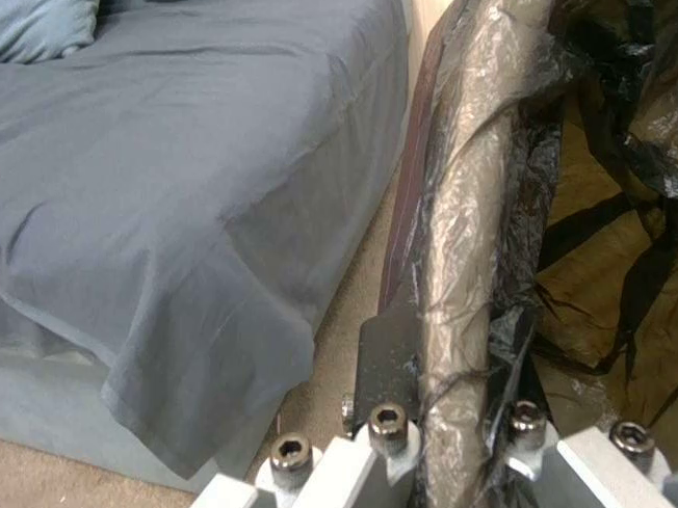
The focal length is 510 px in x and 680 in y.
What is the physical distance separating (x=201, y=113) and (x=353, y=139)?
19.5 cm

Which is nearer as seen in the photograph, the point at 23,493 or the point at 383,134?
the point at 23,493

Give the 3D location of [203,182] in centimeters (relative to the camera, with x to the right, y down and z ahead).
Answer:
(-12.3, -4.9, 47.9)

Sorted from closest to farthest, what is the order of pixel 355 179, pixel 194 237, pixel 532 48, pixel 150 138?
pixel 532 48, pixel 194 237, pixel 150 138, pixel 355 179

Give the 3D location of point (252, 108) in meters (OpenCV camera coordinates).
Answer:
(-0.095, -0.120, 0.578)

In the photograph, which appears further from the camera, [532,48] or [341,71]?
[341,71]

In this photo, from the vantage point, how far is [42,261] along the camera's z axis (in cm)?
45.8

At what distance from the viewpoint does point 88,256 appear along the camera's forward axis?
442 millimetres

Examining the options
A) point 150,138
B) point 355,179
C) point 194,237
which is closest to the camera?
point 194,237

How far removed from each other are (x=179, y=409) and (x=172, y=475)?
0.18 meters

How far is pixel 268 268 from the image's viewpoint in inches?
19.82

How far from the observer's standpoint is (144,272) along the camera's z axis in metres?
0.43

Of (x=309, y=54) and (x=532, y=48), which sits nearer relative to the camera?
(x=532, y=48)

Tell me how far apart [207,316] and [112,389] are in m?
0.08

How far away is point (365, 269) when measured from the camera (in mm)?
814

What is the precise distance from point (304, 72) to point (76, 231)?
294 mm

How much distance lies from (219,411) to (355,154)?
0.33 m

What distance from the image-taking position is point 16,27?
90.8 cm

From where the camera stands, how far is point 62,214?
0.48 metres

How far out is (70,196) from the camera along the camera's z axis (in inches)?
19.77

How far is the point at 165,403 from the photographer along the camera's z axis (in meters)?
0.44

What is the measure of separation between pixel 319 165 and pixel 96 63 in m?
0.44

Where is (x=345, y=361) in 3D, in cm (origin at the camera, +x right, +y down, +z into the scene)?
(0.9, 10.9, 68.9)
